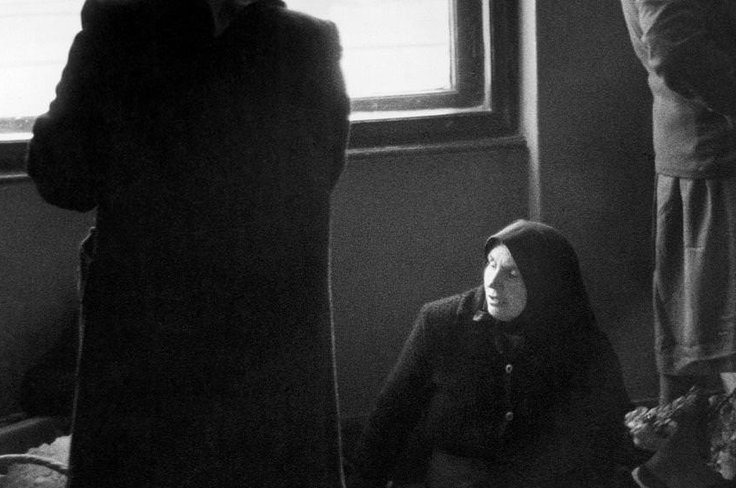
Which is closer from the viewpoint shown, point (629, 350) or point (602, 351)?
point (602, 351)

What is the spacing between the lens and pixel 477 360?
4.95 meters

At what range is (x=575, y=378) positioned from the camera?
491 cm

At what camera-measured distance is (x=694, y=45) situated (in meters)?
5.44

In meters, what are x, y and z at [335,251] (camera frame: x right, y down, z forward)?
(-0.11, 0.03, 5.83)

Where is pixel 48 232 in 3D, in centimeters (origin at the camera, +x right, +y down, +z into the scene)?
(-99, -3, 554)

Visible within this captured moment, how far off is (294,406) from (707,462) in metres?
2.39

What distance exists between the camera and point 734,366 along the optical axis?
552 centimetres

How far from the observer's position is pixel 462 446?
496 cm

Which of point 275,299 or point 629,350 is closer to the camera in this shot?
point 275,299

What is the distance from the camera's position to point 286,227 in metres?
3.54

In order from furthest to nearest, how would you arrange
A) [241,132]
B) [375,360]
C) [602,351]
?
[375,360], [602,351], [241,132]

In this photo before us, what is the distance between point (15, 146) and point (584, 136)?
1.88 meters

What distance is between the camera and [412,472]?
5122 millimetres

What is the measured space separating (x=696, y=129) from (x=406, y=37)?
1052mm

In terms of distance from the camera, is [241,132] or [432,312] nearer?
[241,132]

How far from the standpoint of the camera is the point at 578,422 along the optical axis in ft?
15.9

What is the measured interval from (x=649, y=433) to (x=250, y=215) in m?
2.43

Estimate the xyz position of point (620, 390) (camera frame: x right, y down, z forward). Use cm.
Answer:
(72, 42, 493)

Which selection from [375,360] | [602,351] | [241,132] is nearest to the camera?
[241,132]

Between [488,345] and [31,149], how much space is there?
1845 millimetres

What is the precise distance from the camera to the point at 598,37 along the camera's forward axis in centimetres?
595

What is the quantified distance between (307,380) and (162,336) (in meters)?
0.32
